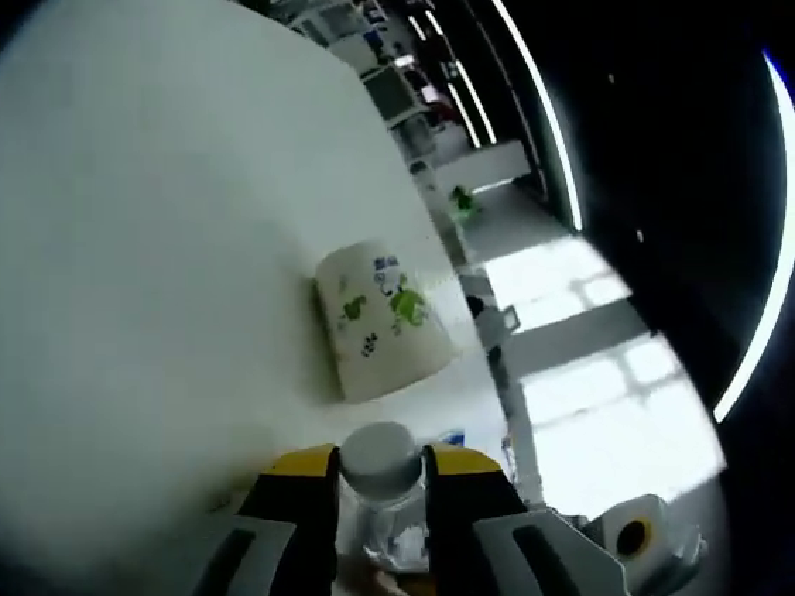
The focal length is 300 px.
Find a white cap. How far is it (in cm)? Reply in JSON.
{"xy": [379, 455], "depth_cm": 10.9}
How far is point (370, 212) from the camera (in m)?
0.345
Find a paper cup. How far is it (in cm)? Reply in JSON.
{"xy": [391, 342], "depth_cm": 15.0}
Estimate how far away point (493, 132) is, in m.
4.824
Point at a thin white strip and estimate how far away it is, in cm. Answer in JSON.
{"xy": [576, 222], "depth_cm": 354.2}
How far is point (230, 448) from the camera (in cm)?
9.7
